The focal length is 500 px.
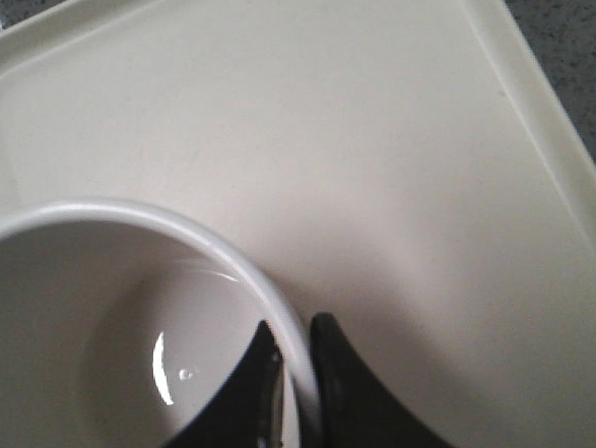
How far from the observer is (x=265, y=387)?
0.274 ft

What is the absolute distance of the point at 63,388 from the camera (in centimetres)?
16.4

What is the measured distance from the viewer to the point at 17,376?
0.480 feet

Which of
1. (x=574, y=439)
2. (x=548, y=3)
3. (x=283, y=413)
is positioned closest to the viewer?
(x=283, y=413)

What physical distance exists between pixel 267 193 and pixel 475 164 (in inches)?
3.08

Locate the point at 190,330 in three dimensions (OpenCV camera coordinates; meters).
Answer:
(-0.039, 0.038, 0.181)

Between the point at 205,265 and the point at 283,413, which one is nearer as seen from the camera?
the point at 283,413

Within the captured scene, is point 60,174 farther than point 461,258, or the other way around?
point 60,174

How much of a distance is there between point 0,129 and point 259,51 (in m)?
0.12

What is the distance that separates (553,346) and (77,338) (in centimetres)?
16.0

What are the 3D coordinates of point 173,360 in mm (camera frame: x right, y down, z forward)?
(-45, 49, 180)

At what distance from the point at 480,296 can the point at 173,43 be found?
15.8cm

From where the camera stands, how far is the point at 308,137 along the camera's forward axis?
19.6 centimetres

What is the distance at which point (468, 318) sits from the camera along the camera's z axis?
0.581ft

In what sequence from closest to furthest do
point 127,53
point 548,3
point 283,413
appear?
1. point 283,413
2. point 548,3
3. point 127,53

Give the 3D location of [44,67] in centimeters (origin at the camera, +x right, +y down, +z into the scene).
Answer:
(-11.0, -6.8, 21.6)

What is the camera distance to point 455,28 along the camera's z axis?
192 mm

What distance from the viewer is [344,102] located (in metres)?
0.20

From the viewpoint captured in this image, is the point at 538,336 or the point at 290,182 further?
the point at 290,182

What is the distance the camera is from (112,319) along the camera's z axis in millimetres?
176

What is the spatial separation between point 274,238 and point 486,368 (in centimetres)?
8.8

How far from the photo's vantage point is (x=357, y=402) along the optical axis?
3.07 inches
